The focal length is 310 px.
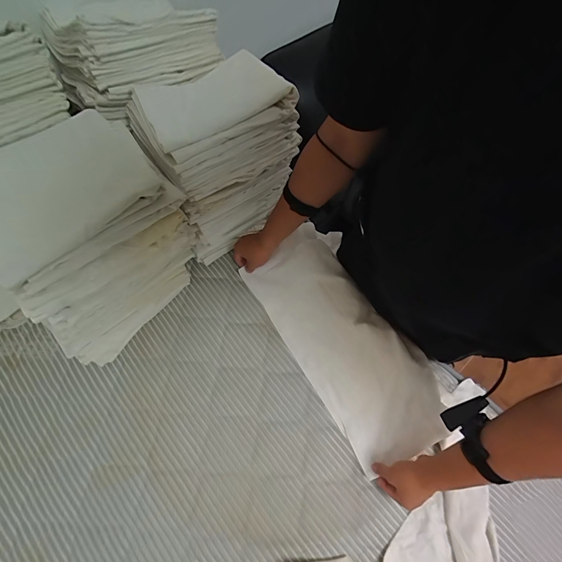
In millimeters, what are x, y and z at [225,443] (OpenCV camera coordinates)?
(-114, 337, 648)

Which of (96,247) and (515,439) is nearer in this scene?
(515,439)

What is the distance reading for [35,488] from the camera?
58.5 centimetres

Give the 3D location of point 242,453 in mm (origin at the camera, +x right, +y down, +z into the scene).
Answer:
(-79, 356, 644)

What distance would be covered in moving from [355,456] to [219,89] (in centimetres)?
79.5

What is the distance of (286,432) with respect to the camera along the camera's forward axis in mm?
667

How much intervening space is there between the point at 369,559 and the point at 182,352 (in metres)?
0.530

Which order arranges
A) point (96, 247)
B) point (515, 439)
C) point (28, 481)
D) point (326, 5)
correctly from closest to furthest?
point (515, 439), point (96, 247), point (28, 481), point (326, 5)

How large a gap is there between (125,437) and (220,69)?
753 millimetres

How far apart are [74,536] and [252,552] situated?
12.78 inches

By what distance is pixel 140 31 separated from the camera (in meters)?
0.529

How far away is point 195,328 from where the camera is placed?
0.718 meters

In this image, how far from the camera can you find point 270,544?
0.583 m

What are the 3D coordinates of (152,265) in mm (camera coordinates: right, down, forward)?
(-242, -30, 590)

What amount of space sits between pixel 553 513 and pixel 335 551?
0.448 metres

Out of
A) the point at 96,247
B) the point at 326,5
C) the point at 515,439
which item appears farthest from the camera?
the point at 326,5

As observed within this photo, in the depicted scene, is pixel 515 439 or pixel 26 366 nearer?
pixel 515 439

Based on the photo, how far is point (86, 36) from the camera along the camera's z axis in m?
0.481

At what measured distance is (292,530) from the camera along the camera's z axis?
594mm

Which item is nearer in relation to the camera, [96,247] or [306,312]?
[96,247]

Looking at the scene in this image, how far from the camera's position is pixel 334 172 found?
540 mm

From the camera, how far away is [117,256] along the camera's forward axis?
505 mm

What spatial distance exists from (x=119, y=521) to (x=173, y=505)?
0.096m
